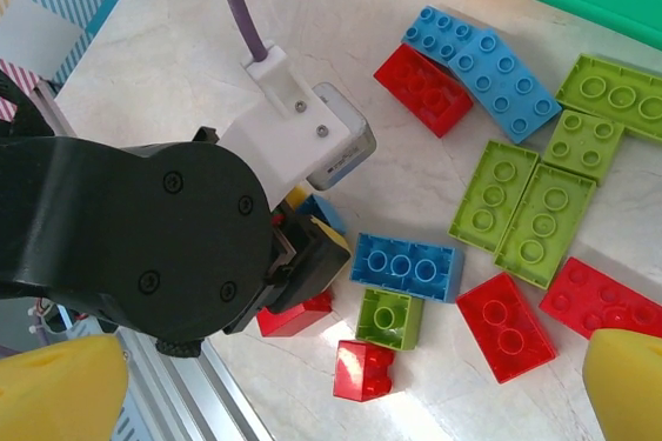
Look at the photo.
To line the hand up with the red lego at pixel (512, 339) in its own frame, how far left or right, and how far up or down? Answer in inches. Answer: 3.3 right / 4.1 down
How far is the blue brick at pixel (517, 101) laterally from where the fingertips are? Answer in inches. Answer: 3.8 right
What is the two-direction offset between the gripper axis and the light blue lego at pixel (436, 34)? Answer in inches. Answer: 2.3 right / 1.0 up
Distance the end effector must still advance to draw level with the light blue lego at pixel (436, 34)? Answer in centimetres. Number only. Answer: 25.7
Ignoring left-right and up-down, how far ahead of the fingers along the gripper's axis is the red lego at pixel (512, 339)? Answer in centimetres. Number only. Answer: 11.0
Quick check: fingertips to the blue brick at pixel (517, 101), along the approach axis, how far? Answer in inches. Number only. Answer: 7.5
